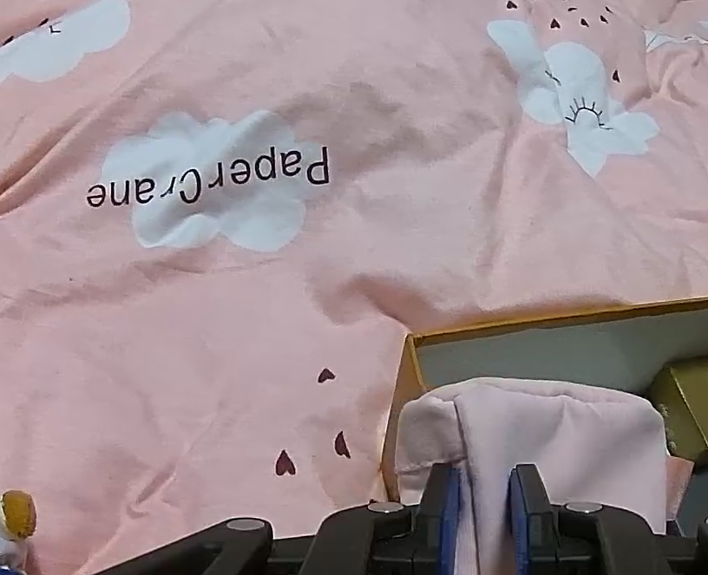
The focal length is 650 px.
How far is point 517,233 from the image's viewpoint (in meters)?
0.428

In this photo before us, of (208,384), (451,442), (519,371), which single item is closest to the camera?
(451,442)

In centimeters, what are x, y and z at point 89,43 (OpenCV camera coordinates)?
(-22.3, -19.6, 47.5)

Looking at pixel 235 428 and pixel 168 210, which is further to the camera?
pixel 168 210

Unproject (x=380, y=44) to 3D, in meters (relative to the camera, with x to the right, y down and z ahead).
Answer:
(0.014, -0.180, 0.460)

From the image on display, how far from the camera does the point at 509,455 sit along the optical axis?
14.1 cm

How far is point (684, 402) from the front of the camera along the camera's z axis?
324 millimetres

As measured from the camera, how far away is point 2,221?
398mm

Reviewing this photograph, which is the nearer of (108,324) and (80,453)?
(80,453)

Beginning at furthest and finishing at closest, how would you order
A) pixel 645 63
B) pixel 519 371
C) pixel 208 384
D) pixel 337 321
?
pixel 645 63 > pixel 337 321 > pixel 208 384 > pixel 519 371

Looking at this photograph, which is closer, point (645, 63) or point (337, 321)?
point (337, 321)

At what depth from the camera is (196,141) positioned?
44.0 cm

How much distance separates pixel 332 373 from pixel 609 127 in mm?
377

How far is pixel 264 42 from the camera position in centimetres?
46.0

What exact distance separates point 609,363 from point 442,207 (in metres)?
0.160

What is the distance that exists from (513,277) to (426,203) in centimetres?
7.8

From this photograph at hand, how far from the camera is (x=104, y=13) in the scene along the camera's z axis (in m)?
0.493

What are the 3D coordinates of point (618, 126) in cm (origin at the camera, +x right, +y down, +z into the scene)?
(24.8, -15.9, 57.5)

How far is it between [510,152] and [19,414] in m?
0.376

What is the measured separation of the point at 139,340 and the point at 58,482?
0.101m

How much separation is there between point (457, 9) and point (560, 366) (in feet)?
1.103

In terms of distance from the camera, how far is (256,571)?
87mm

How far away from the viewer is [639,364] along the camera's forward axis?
33.4 cm
